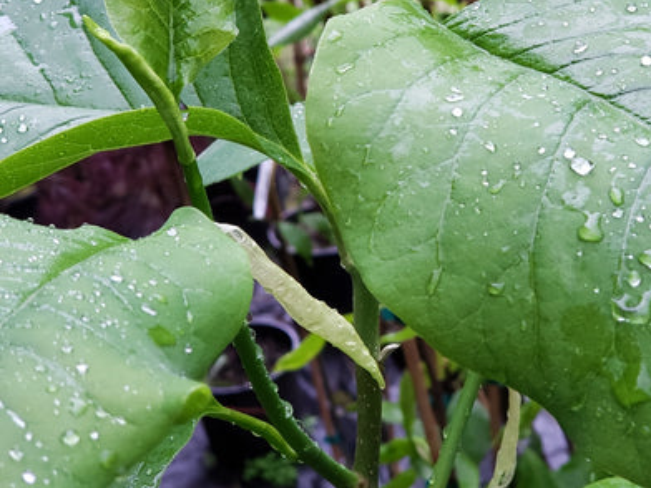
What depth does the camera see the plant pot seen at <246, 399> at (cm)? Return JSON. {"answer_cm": 168.2}
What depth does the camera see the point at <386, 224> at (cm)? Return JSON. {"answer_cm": 69.6}
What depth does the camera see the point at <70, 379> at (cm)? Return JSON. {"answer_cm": 64.8}
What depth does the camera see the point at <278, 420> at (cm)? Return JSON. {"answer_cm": 73.8}
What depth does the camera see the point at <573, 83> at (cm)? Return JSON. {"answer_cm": 72.1}
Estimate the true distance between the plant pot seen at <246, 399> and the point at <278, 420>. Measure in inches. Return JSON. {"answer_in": 37.8}
